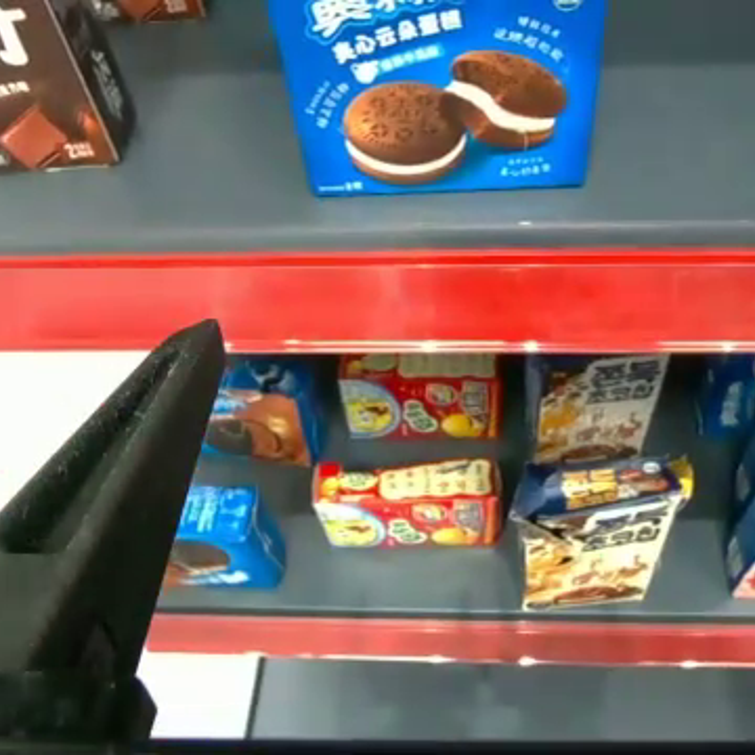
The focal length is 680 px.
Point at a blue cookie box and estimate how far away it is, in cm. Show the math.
Position in the image: (546, 30)
Edges: (290, 98), (594, 98)
Size in the image = 594 - 290 = 304 px
Real size: about 10.9 cm
Distance = focal length * real size / size in the image = 680 * 10.9 / 304 = 24.4 cm
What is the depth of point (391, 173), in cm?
26.8
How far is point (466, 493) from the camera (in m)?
0.58
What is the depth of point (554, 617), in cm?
58.2
